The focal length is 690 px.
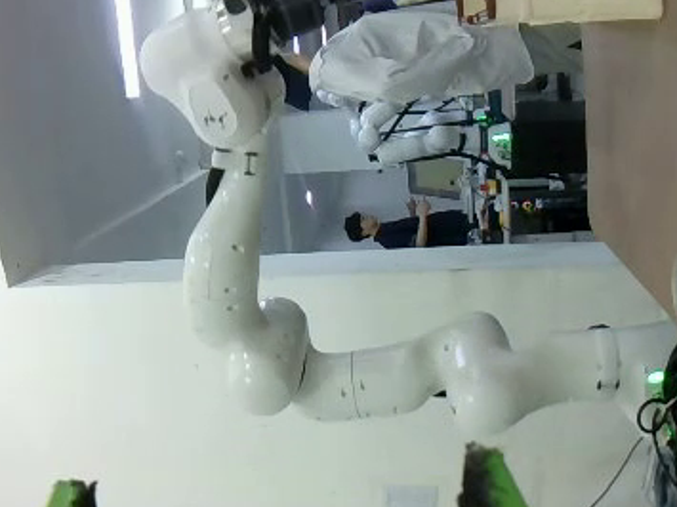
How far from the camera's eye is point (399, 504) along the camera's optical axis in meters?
2.27

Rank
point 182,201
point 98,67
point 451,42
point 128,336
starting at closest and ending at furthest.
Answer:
point 451,42, point 128,336, point 98,67, point 182,201

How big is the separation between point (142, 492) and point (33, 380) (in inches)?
22.83

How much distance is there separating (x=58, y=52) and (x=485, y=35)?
1.72 meters

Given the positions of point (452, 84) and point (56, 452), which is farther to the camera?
point (56, 452)

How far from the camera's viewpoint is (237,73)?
794 mm

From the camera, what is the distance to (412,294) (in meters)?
2.01

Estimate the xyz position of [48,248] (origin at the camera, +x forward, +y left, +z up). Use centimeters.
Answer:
(246.2, 110.6, 2.5)

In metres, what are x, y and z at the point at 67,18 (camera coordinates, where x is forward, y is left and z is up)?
(2.657, 1.140, 1.021)

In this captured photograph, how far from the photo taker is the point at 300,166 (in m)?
6.04

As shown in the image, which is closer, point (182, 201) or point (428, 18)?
point (428, 18)

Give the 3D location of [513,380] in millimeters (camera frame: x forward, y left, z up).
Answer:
(946, -252, -178)

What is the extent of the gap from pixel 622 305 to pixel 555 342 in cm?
108.3

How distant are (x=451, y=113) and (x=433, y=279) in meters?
1.50

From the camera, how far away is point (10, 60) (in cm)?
223.0

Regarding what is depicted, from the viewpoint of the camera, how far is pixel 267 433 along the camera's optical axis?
7.306 ft

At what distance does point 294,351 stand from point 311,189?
516.2 cm

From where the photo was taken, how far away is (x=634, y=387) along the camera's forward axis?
0.94m

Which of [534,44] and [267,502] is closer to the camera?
[534,44]

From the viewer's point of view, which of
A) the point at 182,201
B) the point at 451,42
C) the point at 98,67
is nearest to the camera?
the point at 451,42

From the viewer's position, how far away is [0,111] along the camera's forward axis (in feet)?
7.09

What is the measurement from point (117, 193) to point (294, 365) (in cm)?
235.2

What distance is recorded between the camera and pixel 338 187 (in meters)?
6.09
